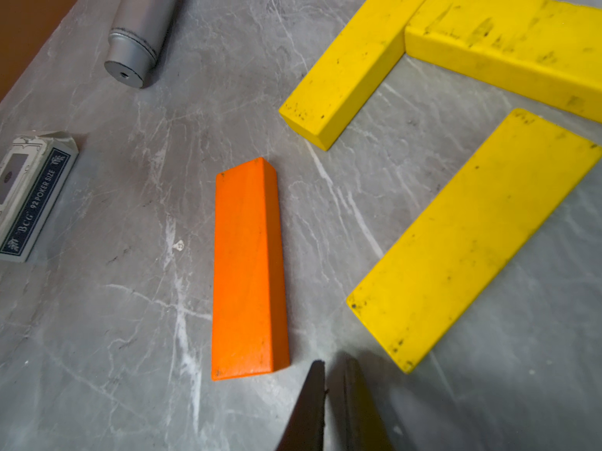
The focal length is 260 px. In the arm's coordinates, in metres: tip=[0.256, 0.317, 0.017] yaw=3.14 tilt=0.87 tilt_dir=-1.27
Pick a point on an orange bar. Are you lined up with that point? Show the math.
Orange bar: pixel (248, 272)
Spot straight below the gripper: (341, 371)
Error right in the picture ≈ -0.037 m
Error up in the picture ≈ 0.036 m
Picture right, in the arm's axes = (cos(yaw), sin(yaw)) = (cos(3.14), sin(3.14)) = (-1.000, 0.002)
Picture up, in the arm's axes = (-sin(yaw), cos(yaw)) = (-0.002, -1.000)
Move = error right × picture right + error up × picture up = -0.037 × (-1.000, 0.002) + 0.036 × (-0.002, -1.000) = (0.037, -0.036) m
Goal = tip + move = (0.256, 0.317) + (0.037, -0.036) = (0.293, 0.281) m
Length of the move = √(0.037² + (-0.036)²) = 0.052 m
Lined up (within 0.02 m)? 0.052 ≥ 0.02, so no
